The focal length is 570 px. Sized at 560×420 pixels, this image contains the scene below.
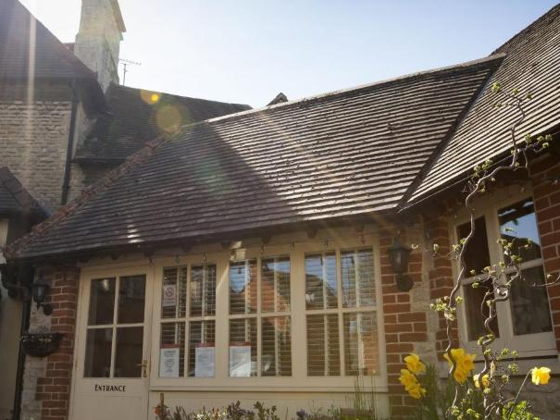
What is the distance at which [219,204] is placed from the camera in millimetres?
7361

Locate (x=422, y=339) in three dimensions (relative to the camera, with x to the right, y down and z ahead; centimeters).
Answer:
(139, 127, 575)

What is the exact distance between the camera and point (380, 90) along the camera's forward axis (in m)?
9.32

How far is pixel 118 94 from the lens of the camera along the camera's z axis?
52.3 feet

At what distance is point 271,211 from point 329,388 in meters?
2.06

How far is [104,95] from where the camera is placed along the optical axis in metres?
14.4

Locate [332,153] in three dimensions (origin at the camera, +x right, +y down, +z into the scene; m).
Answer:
(0.70, -0.76, 7.74)

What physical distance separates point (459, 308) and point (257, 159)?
383 centimetres

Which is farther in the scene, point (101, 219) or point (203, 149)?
point (203, 149)

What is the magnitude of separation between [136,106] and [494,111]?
11.1 meters

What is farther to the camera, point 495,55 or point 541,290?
point 495,55

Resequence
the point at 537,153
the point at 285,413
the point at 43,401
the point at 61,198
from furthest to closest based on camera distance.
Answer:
the point at 61,198 > the point at 43,401 > the point at 285,413 > the point at 537,153

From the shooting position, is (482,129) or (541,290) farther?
(482,129)

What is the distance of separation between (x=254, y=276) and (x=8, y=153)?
843 cm

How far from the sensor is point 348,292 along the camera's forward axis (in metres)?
6.24

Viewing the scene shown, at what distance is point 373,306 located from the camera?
6097 mm

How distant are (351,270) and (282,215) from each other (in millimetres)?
976

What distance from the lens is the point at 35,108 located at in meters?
12.9

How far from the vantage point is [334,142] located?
807 cm

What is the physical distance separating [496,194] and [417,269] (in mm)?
1085

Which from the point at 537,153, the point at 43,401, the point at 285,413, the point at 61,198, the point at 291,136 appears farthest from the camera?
the point at 61,198

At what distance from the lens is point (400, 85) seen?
9189 mm

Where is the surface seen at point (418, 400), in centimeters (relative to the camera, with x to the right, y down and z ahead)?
(124, 171, 525)
